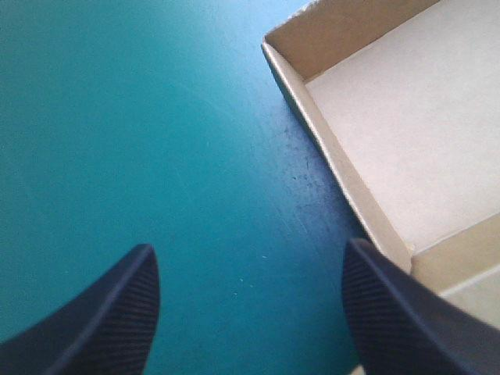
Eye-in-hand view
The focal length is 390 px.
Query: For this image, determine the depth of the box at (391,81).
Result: 0.320 m.
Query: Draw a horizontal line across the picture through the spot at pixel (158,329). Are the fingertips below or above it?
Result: Above.
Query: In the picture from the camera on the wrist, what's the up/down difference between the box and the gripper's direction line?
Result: 0.025 m up.
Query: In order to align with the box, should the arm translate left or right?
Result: Right.
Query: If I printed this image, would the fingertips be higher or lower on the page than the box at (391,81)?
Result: Lower.
